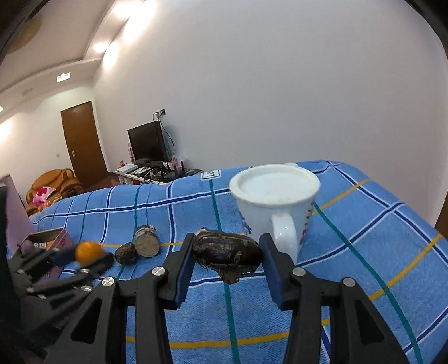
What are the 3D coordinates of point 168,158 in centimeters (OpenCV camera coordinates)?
(-57.2, -24.6, 172.0)

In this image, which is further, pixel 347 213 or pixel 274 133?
pixel 274 133

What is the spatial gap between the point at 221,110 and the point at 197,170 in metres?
0.619

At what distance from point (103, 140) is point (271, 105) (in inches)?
157.26

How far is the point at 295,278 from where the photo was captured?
0.219 feet

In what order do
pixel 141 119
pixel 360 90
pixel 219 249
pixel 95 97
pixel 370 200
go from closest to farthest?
pixel 219 249
pixel 370 200
pixel 360 90
pixel 141 119
pixel 95 97

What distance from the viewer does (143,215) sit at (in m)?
0.290

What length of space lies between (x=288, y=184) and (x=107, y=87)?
3650 mm

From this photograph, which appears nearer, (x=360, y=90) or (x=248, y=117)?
(x=360, y=90)

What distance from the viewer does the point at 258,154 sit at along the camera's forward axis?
1.207 m

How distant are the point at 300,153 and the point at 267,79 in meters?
0.515

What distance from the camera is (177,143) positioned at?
5.551ft

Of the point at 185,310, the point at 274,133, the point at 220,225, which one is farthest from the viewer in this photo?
the point at 274,133

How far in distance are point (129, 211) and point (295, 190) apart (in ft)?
0.948

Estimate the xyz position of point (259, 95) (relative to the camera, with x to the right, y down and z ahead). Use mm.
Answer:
(227, -564, 1029)

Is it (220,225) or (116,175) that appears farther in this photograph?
(116,175)

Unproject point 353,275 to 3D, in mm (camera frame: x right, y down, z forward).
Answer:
(137, 96, 129)

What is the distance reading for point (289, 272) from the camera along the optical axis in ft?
0.236

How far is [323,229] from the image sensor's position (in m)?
0.204

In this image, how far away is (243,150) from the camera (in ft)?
4.195

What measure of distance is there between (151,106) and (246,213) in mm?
2004

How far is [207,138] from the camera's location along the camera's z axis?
4.710 ft

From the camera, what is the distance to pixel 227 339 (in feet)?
0.349
